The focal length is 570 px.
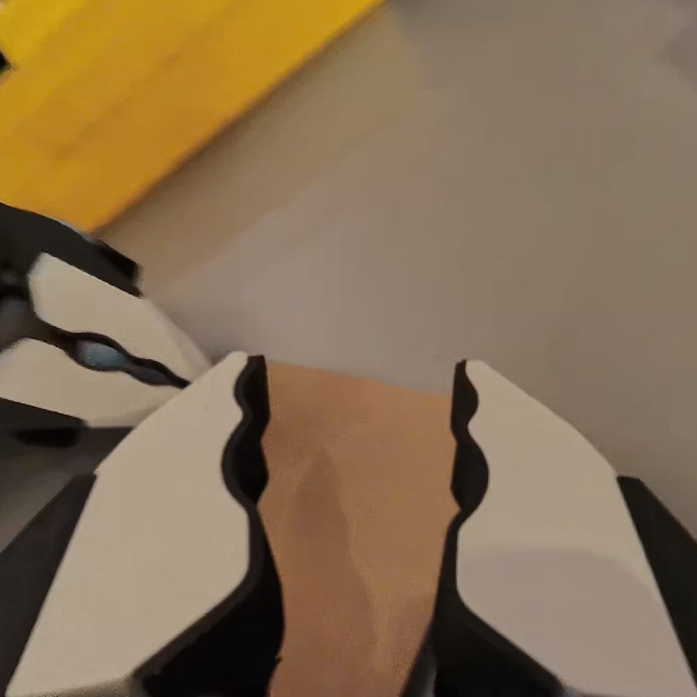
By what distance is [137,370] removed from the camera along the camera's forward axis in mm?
272

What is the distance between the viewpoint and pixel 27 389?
228 millimetres

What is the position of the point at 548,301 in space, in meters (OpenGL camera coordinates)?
(0.072, 0.014, -0.204)

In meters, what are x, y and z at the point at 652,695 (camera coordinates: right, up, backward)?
(0.033, -0.038, -0.057)

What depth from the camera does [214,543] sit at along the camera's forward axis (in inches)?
3.00

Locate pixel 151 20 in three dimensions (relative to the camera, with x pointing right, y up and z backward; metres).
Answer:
(-0.112, 0.184, -0.354)

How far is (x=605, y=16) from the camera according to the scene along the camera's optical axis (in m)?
0.268

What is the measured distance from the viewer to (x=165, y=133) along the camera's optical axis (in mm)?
404

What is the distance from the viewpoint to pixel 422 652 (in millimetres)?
160

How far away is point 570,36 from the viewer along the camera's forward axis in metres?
0.273

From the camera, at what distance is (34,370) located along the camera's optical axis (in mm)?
231

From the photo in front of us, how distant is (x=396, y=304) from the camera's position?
9.48 inches
